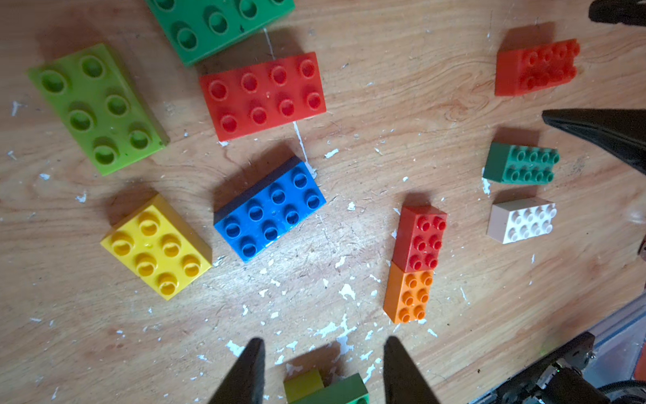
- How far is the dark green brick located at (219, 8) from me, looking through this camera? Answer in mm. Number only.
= 128
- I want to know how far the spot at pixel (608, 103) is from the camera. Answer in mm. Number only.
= 283
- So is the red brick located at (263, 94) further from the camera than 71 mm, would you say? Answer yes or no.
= yes
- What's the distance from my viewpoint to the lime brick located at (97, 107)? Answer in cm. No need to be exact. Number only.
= 12
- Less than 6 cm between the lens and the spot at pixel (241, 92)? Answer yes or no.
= no
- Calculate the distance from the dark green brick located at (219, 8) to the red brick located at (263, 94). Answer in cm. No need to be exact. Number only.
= 4
